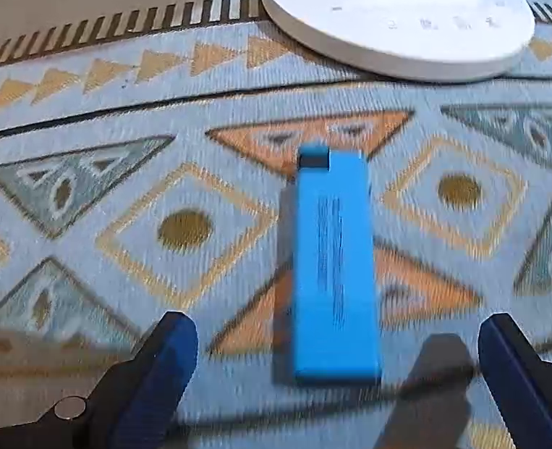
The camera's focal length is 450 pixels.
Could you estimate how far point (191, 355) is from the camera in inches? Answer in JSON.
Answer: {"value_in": 4.5}
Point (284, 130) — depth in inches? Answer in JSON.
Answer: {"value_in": 6.8}
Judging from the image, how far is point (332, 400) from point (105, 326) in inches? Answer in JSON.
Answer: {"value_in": 2.8}
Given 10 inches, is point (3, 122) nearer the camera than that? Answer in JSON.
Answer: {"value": true}
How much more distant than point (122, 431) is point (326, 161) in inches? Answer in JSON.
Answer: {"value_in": 2.8}
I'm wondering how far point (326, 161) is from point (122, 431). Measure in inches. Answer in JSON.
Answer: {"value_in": 4.1}
